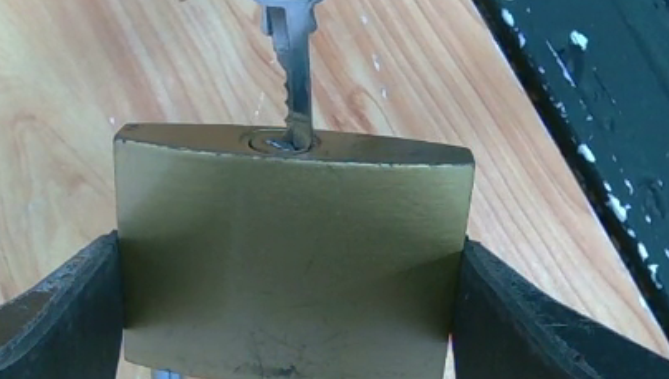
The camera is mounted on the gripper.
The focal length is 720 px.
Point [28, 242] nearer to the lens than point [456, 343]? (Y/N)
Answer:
N.
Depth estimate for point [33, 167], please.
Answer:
248mm.
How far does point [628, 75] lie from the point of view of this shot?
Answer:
273mm.
